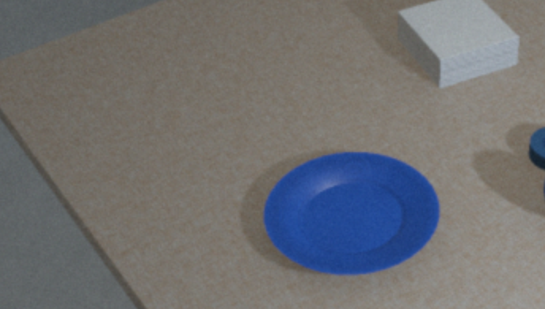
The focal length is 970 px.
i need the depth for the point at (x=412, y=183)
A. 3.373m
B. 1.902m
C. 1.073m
C
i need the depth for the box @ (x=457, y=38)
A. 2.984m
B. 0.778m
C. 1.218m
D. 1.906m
C
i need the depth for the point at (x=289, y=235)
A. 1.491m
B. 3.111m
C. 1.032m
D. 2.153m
C
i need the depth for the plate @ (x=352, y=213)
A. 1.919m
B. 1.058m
B
